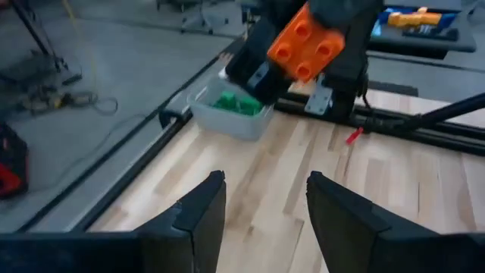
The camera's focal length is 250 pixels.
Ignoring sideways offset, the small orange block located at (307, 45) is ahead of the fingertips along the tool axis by 53 mm.
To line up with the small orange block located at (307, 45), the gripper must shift right.
